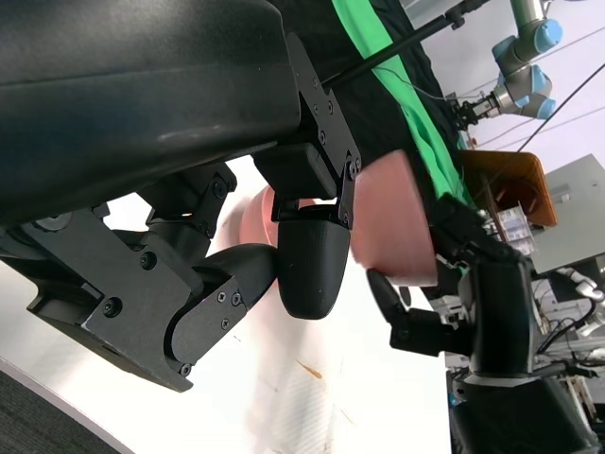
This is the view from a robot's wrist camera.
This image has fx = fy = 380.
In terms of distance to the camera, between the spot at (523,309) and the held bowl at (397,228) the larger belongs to the held bowl at (397,228).
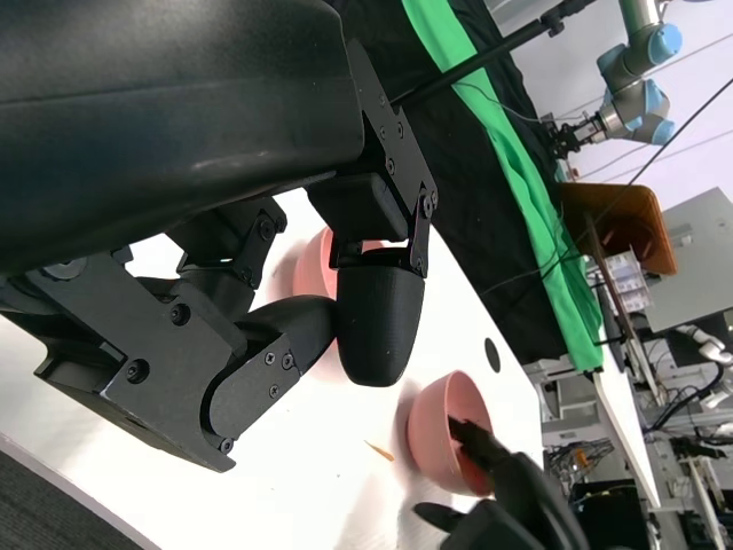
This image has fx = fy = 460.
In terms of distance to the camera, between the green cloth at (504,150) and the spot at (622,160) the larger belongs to the spot at (622,160).
